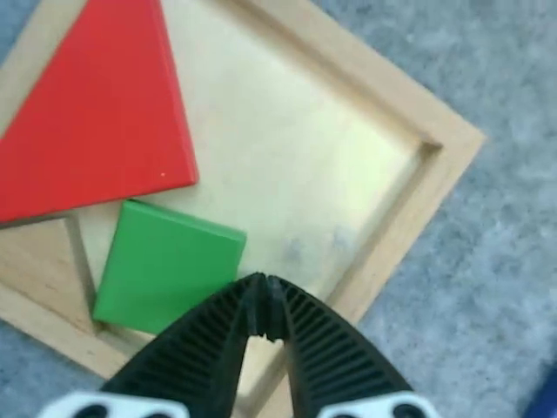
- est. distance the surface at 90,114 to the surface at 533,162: 12.8 centimetres
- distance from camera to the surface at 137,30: 10.4 centimetres
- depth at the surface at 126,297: 11.2 centimetres
